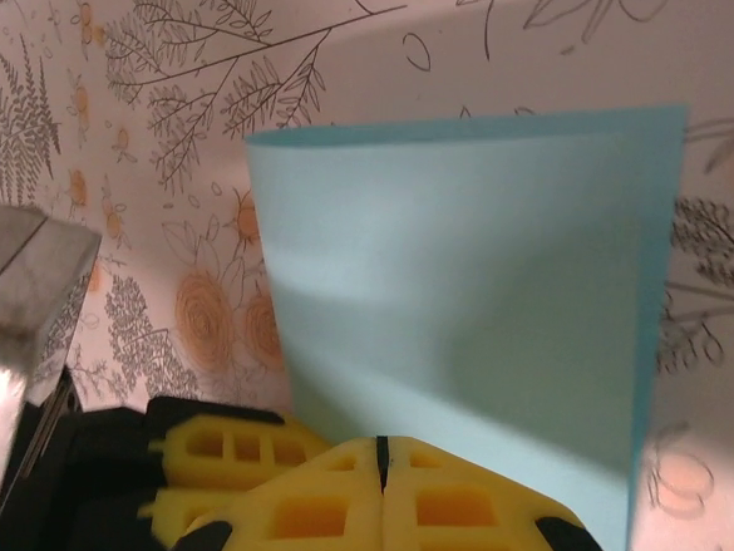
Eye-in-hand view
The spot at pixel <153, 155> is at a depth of 20cm.
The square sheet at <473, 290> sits 10cm from the camera.
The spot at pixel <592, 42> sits 9cm from the camera.
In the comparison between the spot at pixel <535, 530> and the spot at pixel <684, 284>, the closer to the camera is the spot at pixel <535, 530>.
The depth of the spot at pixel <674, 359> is 9cm.
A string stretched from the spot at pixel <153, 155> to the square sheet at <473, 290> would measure 15cm.
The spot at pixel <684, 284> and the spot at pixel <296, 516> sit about 8cm from each other.
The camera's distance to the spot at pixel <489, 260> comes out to 10cm.
